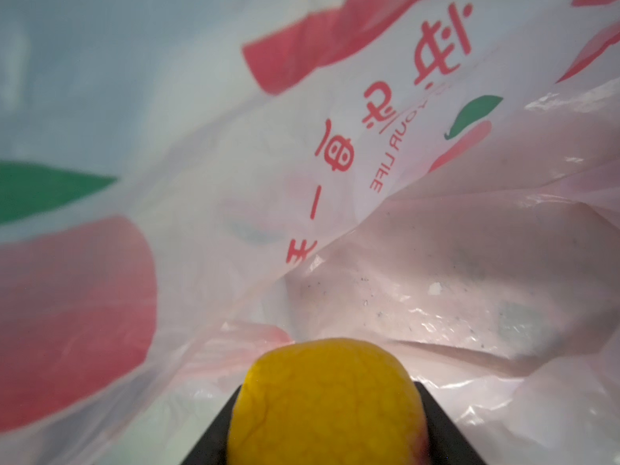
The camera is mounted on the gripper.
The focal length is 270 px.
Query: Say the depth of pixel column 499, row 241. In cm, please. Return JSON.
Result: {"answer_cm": 18.9}
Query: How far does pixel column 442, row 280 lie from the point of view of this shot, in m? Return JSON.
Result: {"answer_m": 0.205}
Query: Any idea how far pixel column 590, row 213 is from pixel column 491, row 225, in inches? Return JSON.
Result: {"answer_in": 2.2}
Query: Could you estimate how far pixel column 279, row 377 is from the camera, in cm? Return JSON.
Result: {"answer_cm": 7.0}
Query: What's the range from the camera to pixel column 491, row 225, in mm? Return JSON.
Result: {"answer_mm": 194}
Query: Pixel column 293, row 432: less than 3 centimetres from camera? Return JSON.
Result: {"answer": false}
